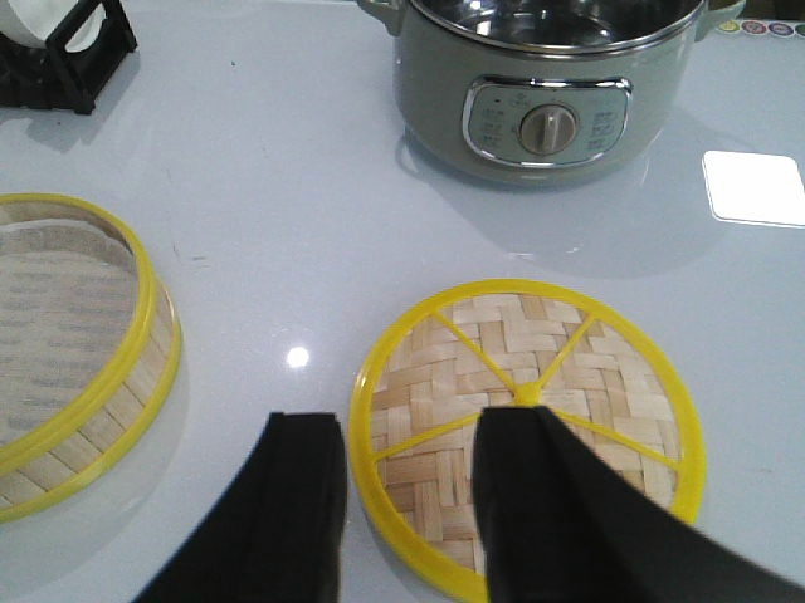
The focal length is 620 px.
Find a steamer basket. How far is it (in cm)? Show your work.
Location: (91, 338)
Edge pixels: (90, 205), (90, 481)
Apparent size = 481 - 205 = 276 px
True size ≈ 18.9 cm
Distance from the camera = focal length × true size / apparent size = 620 × 18.9 / 276 = 42.5 cm
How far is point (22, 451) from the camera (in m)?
0.336
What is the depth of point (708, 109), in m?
0.601
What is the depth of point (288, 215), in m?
0.526
